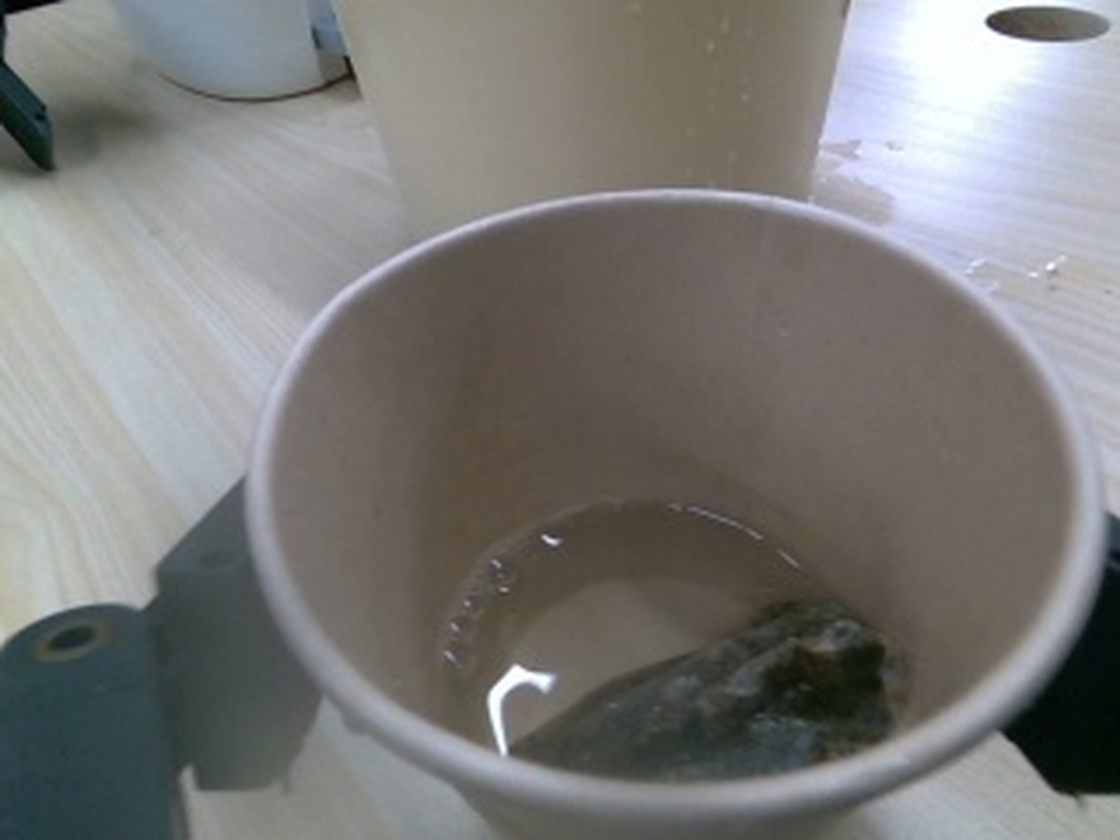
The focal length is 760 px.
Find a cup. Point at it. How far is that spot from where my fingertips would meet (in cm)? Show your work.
Where the fingertips would meet: pixel (618, 463), depth ≈ 11.2 cm
Cup: pixel (540, 96), depth ≈ 17.4 cm
Ahead = object depth - fingertip depth = 17.4 - 11.2 = 6.2 cm
Right of the fingertips ≈ -1.3 cm
Down from the fingertips ≈ -8.1 cm
Distance = sqrt(ahead^2 + right^2 + down^2) = sqrt(6.2^2 + (-1.3)^2 + (-8.1)^2) = 10.3 cm
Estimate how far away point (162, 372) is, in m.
0.214
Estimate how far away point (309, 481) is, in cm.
7.8
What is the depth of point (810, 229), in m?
0.093
